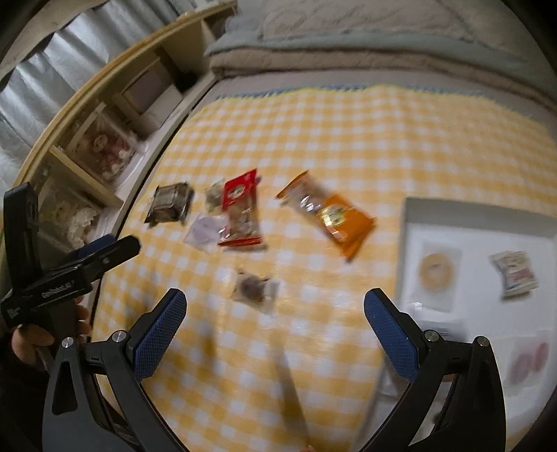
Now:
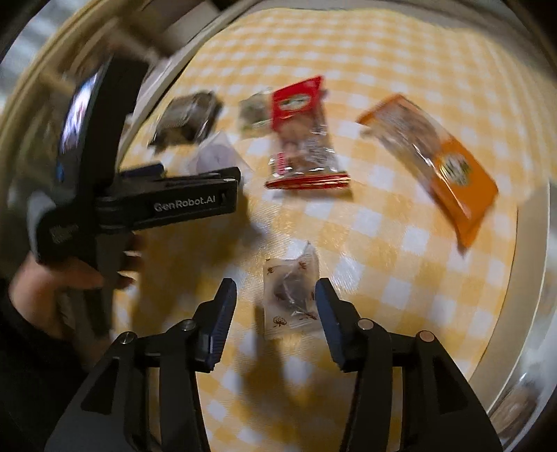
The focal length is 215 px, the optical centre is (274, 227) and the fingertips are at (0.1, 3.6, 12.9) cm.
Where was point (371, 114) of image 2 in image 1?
[283, 191]
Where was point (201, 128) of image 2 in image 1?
[182, 210]
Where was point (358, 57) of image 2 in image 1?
[282, 144]
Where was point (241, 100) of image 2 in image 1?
[205, 188]
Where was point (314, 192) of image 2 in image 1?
[247, 246]
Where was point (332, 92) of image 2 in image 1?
[263, 177]
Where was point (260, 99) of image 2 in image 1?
[217, 189]
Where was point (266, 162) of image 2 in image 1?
[222, 231]
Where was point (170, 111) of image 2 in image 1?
[159, 196]
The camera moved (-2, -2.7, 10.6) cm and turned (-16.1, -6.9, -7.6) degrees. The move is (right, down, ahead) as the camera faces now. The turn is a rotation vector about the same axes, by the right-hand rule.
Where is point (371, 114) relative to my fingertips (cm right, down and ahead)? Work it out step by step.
In image 1: (283, 191)
Lens distortion: too large to triangulate
Estimated depth ≈ 13.3 cm
Right of the camera ≈ 7.3 cm
Down from the camera ≈ -8.5 cm
Offset = (right, down, depth) − fingertips = (7.3, -8.5, 13.3) − (0.1, 3.6, 12.9) = (7.2, -12.1, 0.4) cm
If I closed now, would that point be between the fingertips? no
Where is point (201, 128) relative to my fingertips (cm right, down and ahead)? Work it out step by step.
In image 1: (182, 210)
Lens distortion: too large to triangulate
Estimated depth ≈ 19.8 cm
Right of the camera ≈ -7.6 cm
Down from the camera ≈ -10.4 cm
Offset = (right, down, depth) − fingertips = (-7.6, -10.4, 19.8) − (0.1, 3.6, 12.9) = (-7.7, -14.0, 6.9) cm
If I closed now, would that point be between the fingertips? no
